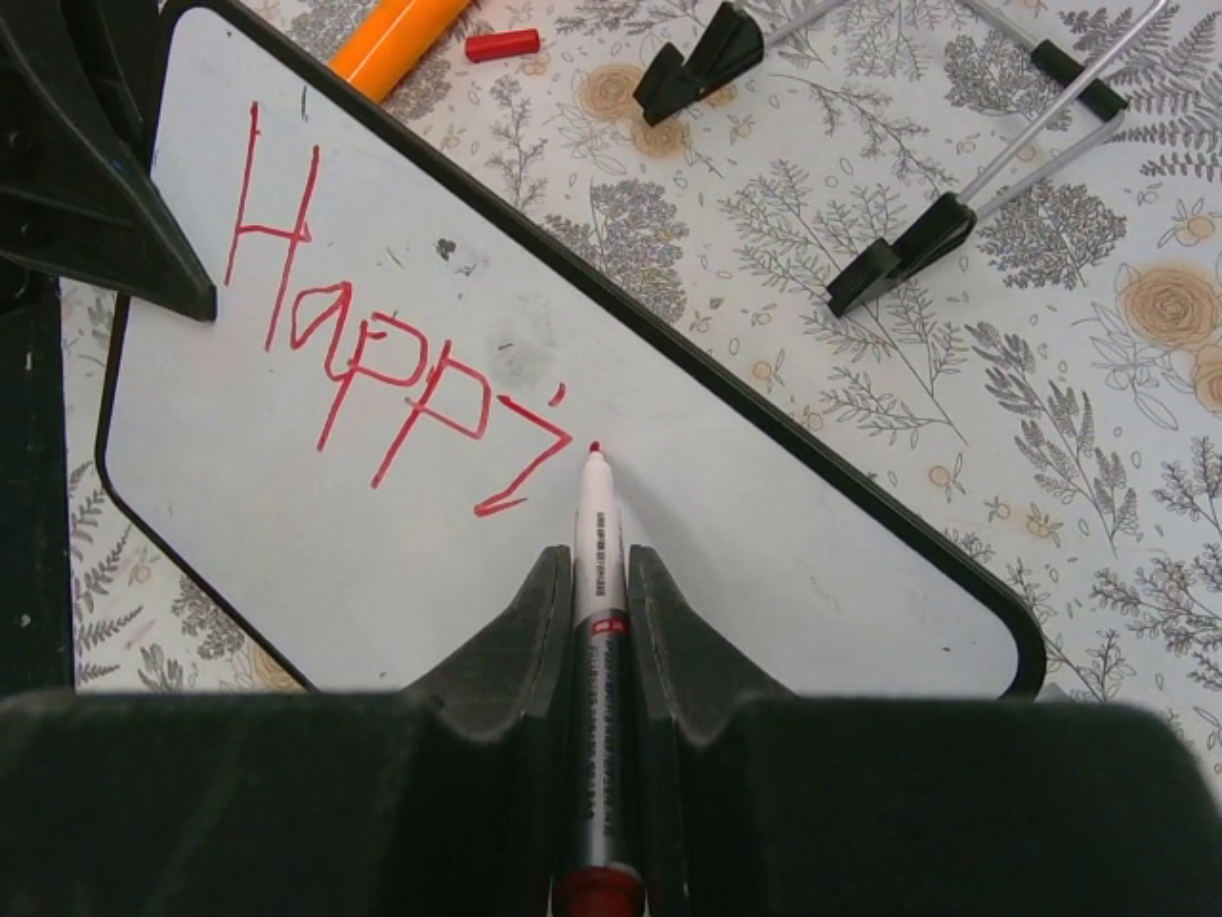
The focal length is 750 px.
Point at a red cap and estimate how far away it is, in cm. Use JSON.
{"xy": [493, 46], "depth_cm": 42.2}
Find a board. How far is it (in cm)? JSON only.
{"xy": [354, 453], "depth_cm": 24.3}
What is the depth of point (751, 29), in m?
0.373
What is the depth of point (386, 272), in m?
0.216
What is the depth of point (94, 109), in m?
0.235
